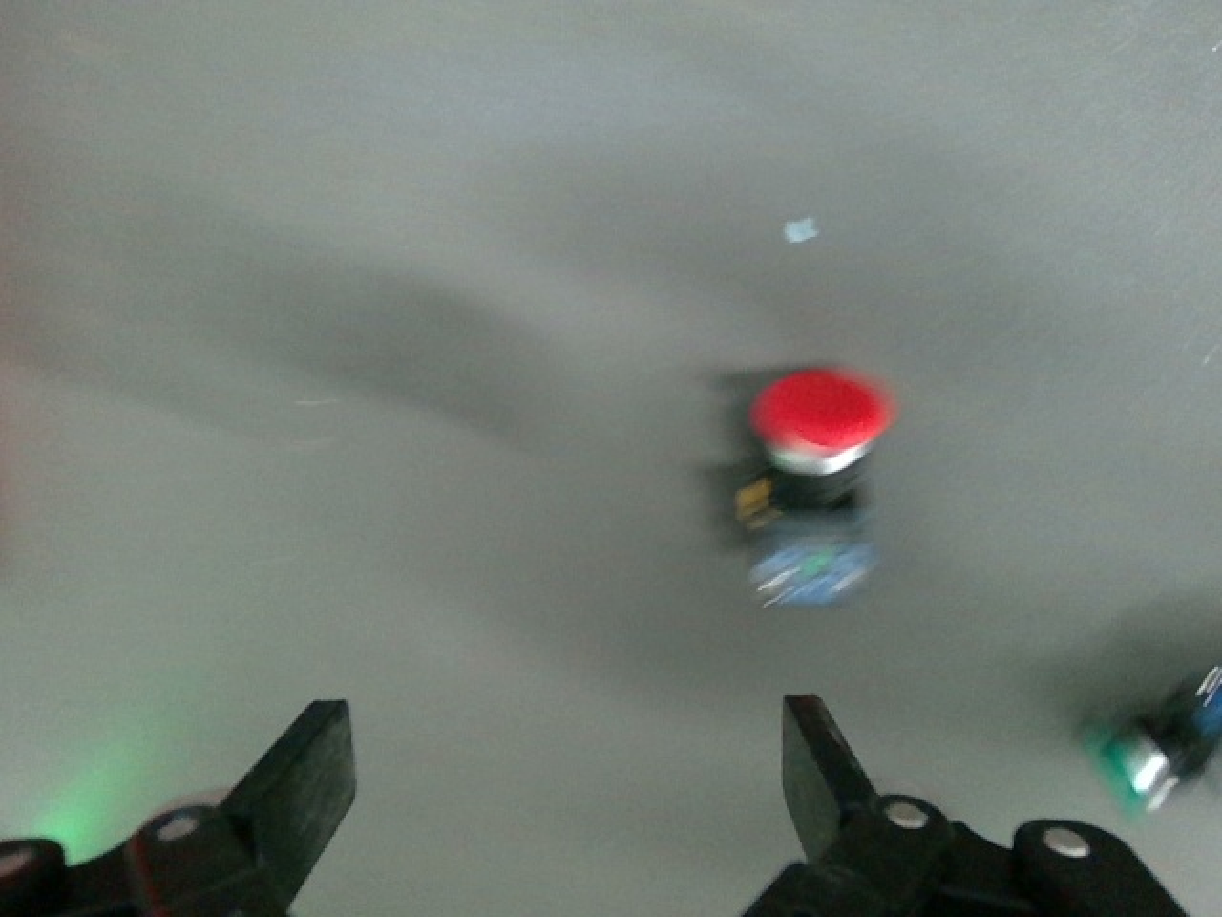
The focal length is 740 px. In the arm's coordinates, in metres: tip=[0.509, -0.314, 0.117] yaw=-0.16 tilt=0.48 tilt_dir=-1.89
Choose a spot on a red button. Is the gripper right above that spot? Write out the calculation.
Red button: pixel (821, 409)
Spot straight below the gripper: (613, 460)
Offset right in the picture ≈ 0.067 m
Offset up in the picture ≈ 0.031 m
Picture right, in the arm's axes = (cos(yaw), sin(yaw)) = (cos(-0.16), sin(-0.16)) = (0.987, -0.159)
Picture up, in the arm's axes = (-sin(yaw), cos(yaw)) = (0.159, 0.987)
Move = offset right * picture right + offset up * picture up = 0.067 * (0.987, -0.159) + 0.031 * (0.159, 0.987) = (0.071, 0.020) m
Target = tip + move = (0.509, -0.314) + (0.071, 0.020) = (0.580, -0.294) m
Length of the move = sqrt(0.071^2 + 0.020^2) = 0.074 m
Lined up (within 0.02 m)? 0.074 >= 0.02, so no
